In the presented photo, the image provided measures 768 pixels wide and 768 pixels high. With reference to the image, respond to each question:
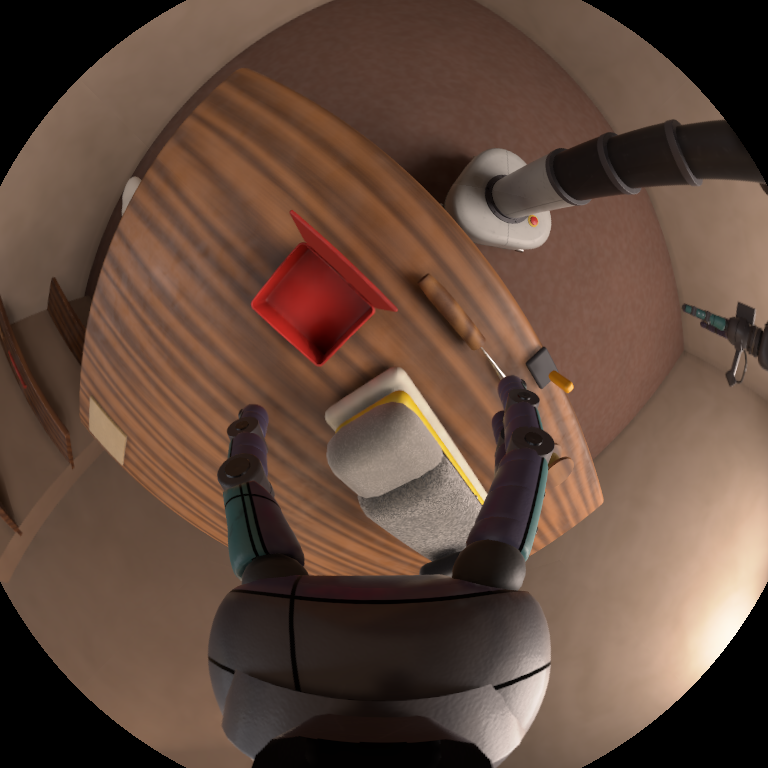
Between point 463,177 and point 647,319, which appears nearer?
point 463,177

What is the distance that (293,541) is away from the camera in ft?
0.148

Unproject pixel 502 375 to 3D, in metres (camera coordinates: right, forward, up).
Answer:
(0.196, 0.400, 0.014)

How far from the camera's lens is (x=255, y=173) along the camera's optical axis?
25.7 cm

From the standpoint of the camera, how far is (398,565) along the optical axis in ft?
2.238

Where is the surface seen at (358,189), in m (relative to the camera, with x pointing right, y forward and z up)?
(-0.035, 0.285, 0.265)

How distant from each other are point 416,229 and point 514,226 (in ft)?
2.168

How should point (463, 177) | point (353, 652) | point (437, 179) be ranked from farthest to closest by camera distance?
point (437, 179) → point (463, 177) → point (353, 652)

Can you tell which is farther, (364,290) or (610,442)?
(610,442)

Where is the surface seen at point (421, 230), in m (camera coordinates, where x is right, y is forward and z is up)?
(0.052, 0.315, 0.212)

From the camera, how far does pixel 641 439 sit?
132.5cm

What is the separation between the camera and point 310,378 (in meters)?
0.401

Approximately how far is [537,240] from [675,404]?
2.018m

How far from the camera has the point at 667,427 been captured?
1.152m

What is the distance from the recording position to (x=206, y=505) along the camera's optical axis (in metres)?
0.539

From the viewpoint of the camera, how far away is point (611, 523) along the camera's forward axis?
1.166 metres

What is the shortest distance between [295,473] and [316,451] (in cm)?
8.1

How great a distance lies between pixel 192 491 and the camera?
516 mm

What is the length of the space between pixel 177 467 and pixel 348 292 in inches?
23.09

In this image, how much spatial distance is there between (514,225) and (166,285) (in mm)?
992

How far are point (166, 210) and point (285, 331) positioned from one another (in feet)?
1.071

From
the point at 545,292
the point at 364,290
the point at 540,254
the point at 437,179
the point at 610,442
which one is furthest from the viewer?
the point at 610,442

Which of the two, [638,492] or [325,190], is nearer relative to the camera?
[325,190]
